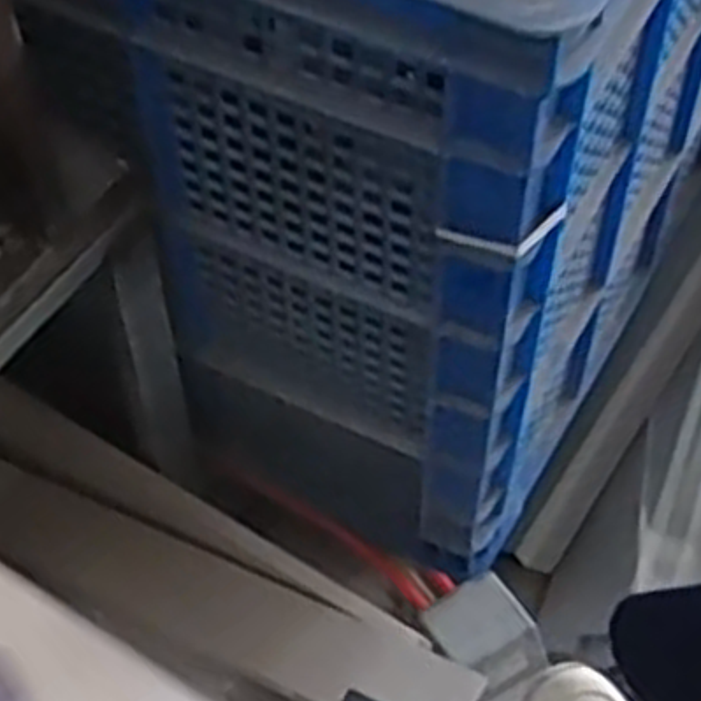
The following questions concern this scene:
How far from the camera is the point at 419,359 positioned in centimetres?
81.3

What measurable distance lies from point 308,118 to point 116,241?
149 mm

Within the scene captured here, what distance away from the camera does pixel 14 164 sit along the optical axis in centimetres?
66.0

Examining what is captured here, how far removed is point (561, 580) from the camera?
3.428 ft

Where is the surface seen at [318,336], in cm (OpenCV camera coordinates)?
(-2.2, -0.8, 85.1)

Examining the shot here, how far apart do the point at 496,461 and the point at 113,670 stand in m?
0.419

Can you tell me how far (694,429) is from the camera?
1083 millimetres

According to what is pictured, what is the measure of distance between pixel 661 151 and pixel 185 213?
0.417 meters

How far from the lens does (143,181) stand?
772 millimetres

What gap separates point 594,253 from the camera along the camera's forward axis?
0.942 metres

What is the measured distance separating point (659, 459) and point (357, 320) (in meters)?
0.383

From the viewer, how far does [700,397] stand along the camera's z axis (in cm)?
110.5

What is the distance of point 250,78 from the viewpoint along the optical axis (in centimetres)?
70.0

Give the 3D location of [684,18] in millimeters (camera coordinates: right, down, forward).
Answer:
(236, -233, 925)

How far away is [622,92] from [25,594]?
19.44 inches

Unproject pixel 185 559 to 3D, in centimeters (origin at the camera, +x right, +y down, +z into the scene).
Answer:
(-13.1, 16.5, 98.1)

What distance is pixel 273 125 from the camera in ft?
2.368
